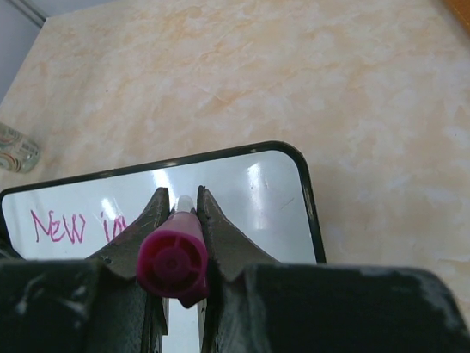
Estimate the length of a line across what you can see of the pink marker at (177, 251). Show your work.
True span ≈ 1.4 cm
Endpoints: (139, 252), (206, 251)
Span in the image = √((206 − 139)² + (252 − 251)²) = 67 px
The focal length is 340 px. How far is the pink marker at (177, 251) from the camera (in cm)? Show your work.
Distance from the camera = focal length × true span / span in the image = 340 × 1.4 / 67 = 7.1 cm
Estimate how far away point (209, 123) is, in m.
0.429
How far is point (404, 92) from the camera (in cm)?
32.7
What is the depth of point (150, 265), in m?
0.068
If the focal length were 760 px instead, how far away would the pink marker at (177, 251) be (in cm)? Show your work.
Distance from the camera = focal length × true span / span in the image = 760 × 1.4 / 67 = 15.9 cm
